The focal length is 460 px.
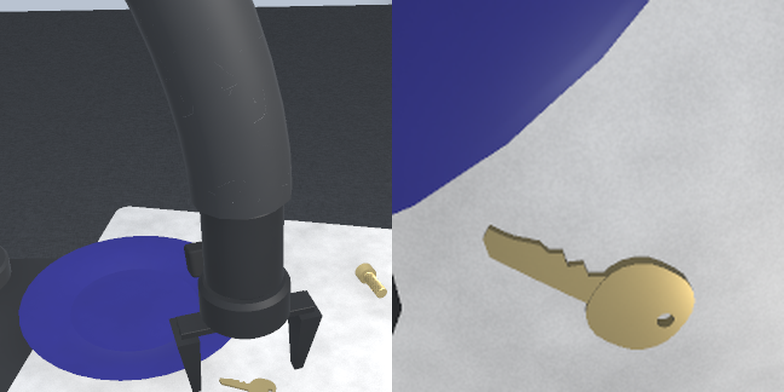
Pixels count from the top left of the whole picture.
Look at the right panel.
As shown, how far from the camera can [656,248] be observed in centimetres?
9.6

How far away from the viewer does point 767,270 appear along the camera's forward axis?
100mm

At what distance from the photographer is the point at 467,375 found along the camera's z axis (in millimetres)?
109

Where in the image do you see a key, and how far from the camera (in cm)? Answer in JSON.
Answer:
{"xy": [608, 293], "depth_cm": 9.6}

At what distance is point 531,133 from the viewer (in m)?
0.085

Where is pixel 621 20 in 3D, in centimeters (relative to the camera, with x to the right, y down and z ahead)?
(0.5, -2.5, 6.3)

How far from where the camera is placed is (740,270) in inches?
3.92

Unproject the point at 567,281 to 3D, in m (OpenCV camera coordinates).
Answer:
(-0.004, 0.018, 0.095)

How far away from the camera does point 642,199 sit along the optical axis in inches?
3.60

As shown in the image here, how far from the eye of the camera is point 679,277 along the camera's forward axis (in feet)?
0.314

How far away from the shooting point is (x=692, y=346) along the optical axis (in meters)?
0.108

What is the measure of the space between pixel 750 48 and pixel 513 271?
66mm
